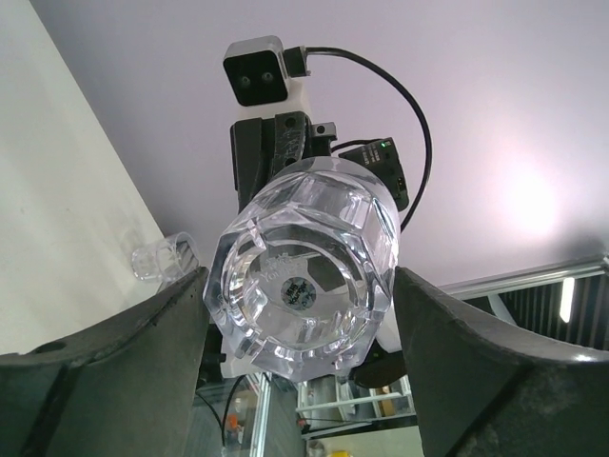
**Taking depth into account, what's the distance between the surface at (x=402, y=374) and the surface at (x=100, y=139)? In meters, please. Leave out the unit.**
0.620

**Length of the straight line joining the surface at (x=203, y=260) and the surface at (x=259, y=86)? In meters, please. Leave out the unit.**
0.650

**Relative to the surface at (x=193, y=288), how far back does the surface at (x=402, y=374) sit? In meters, please. Leave out the unit.**
0.423

**Distance from camera: which is greater, the surface at (x=259, y=86) or the surface at (x=68, y=441)?**
surface at (x=259, y=86)

**nearer the camera? the surface at (x=203, y=260) or the surface at (x=100, y=139)**
surface at (x=100, y=139)

**Tell me the distance from the viewpoint to the surface at (x=23, y=206). In meters, please. Leave out the unit.**
0.451

**Let me check the distance from the surface at (x=23, y=206) to the surface at (x=68, y=441). In meters, please. Leave out the unit.**
0.500

